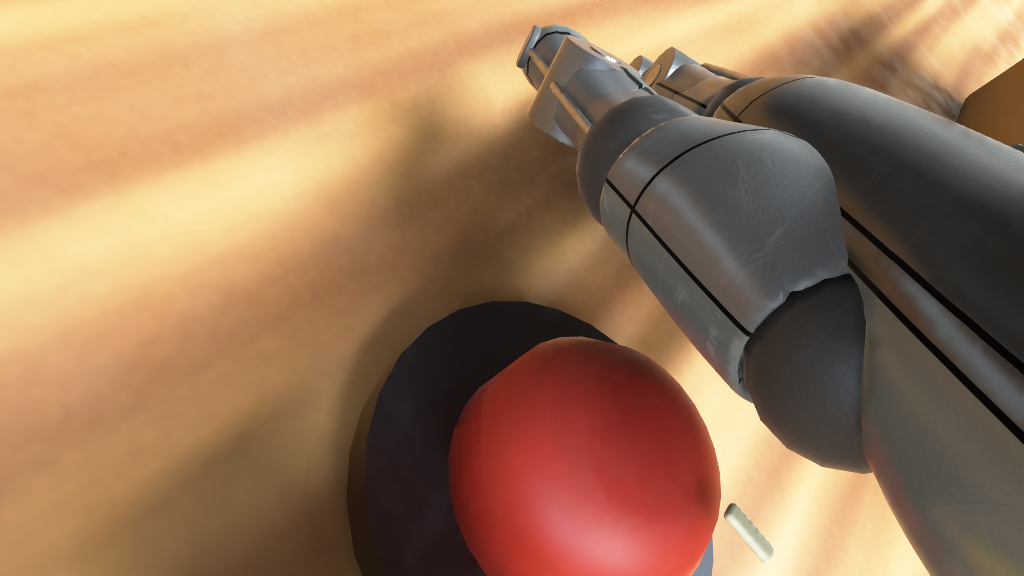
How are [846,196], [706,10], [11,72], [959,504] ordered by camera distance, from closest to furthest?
[959,504] → [846,196] → [11,72] → [706,10]

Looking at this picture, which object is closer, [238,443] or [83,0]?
[238,443]

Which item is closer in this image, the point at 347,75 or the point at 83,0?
the point at 83,0

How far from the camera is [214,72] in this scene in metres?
0.172

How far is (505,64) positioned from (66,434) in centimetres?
17.3

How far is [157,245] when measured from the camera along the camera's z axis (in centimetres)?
14.3

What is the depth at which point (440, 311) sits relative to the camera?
0.173 m

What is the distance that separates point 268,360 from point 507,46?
14.9 cm

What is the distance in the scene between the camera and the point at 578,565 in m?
0.122

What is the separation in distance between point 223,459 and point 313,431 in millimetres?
18

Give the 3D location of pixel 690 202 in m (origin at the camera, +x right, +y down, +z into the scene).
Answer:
(0.026, -0.012, 0.101)

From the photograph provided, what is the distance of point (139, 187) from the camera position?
0.147 meters

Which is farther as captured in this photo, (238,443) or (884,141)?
(238,443)

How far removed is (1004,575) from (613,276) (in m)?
0.159

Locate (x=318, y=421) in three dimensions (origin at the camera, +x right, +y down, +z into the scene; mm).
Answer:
(-40, 28, 144)

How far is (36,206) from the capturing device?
134 millimetres

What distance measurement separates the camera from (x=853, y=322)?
0.080 m

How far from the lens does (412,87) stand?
0.680 ft

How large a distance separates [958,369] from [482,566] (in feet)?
0.320

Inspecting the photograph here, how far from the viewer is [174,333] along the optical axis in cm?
13.7

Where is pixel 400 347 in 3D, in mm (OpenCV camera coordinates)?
(-26, 14, 162)

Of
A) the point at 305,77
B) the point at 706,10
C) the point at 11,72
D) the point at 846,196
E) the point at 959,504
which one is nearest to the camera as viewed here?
the point at 959,504

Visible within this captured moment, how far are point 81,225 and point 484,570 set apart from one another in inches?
4.13
